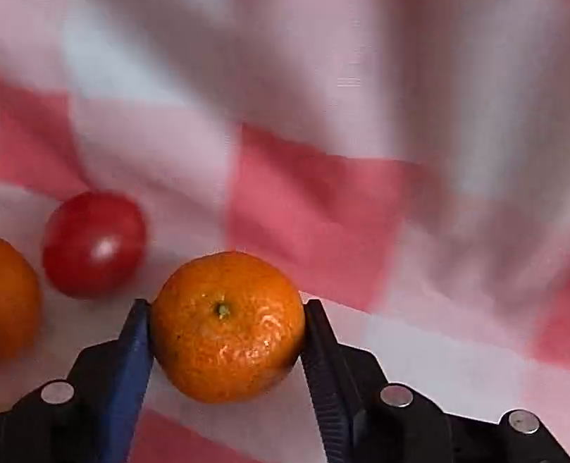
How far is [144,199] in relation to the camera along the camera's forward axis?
0.144 meters

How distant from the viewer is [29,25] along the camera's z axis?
0.108 meters

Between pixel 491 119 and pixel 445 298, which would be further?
pixel 445 298

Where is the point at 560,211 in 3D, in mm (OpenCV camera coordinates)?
(70, -4, 94)

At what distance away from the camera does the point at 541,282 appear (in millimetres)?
115

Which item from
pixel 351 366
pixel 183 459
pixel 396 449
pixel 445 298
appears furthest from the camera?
pixel 445 298

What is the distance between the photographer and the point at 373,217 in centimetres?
12.7

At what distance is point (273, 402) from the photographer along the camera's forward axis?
0.405 ft

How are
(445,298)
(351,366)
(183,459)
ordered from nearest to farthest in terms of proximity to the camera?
1. (351,366)
2. (183,459)
3. (445,298)

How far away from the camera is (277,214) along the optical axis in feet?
0.440

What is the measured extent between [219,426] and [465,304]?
85 millimetres

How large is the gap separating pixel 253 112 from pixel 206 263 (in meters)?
0.042

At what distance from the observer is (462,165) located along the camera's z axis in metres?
0.101

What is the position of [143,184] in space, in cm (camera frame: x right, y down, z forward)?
(-4.7, -1.5, 14.0)

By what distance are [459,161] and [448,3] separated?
41 millimetres

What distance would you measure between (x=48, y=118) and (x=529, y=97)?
14.5 cm

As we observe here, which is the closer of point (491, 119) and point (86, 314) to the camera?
point (491, 119)

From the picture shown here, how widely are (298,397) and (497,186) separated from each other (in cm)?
8.1

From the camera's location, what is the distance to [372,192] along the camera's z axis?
12.0cm

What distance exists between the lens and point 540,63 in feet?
0.228

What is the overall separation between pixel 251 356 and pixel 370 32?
7.9 cm

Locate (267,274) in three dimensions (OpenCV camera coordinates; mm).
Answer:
(-4, 11, 113)
